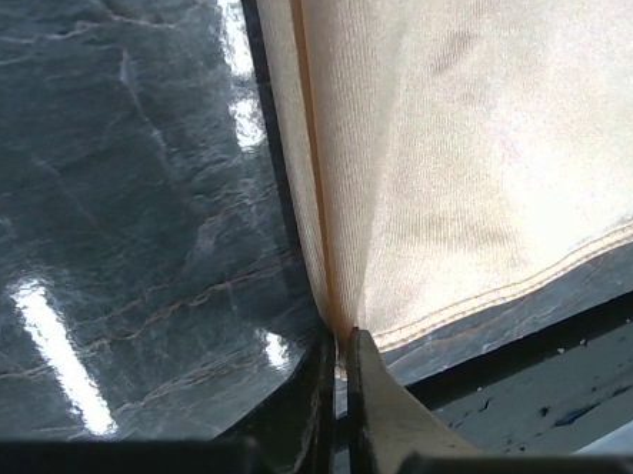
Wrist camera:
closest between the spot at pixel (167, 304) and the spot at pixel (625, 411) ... the spot at pixel (167, 304)
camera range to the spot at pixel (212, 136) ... 10 cm
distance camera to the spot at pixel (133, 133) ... 10 cm
